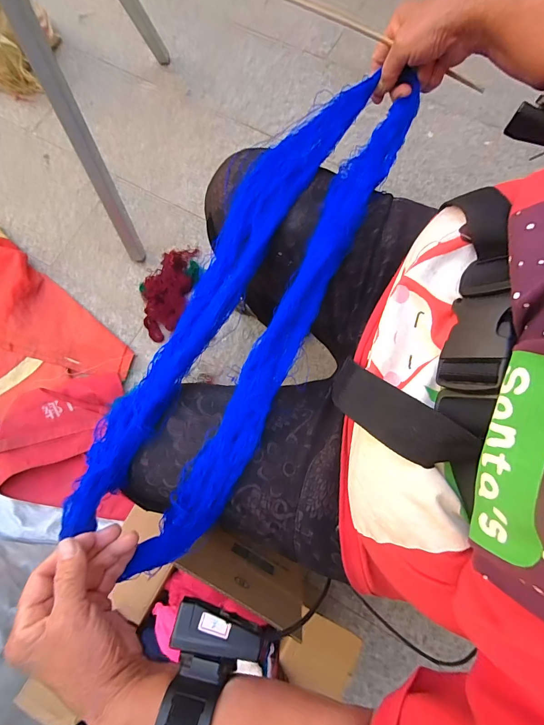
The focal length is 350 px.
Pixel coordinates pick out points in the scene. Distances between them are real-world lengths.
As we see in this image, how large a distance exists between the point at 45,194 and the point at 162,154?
33.8 centimetres

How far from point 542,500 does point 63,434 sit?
803 mm

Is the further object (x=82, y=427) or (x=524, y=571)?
(x=82, y=427)

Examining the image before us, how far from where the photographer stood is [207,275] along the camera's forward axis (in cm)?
38.7

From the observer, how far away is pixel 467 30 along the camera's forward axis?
0.35m

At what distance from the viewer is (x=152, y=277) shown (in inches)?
33.96

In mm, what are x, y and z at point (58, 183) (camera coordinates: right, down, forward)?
(-581, -488, 979)

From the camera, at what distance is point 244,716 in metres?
0.23

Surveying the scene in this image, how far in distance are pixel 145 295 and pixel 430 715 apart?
33.20 inches

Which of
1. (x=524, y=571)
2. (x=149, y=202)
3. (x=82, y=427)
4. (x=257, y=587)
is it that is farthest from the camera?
(x=149, y=202)

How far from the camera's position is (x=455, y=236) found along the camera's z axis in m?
0.22

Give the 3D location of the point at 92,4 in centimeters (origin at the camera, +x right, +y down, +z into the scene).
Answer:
(-55.9, -111.6, 112.6)

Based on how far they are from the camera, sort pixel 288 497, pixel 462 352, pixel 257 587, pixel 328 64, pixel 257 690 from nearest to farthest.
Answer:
1. pixel 462 352
2. pixel 257 690
3. pixel 288 497
4. pixel 257 587
5. pixel 328 64

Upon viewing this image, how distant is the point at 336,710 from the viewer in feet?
0.79

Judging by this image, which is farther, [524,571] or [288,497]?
[288,497]

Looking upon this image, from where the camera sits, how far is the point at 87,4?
1126 millimetres

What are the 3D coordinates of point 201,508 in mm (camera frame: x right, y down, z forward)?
(-63, 132, 316)

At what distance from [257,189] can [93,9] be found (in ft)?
4.27

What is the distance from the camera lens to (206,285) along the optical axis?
38.1 centimetres

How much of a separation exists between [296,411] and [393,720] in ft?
0.76

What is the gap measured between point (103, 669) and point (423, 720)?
0.21 m

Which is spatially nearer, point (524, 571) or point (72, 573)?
point (524, 571)

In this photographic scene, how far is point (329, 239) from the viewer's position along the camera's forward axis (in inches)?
14.04
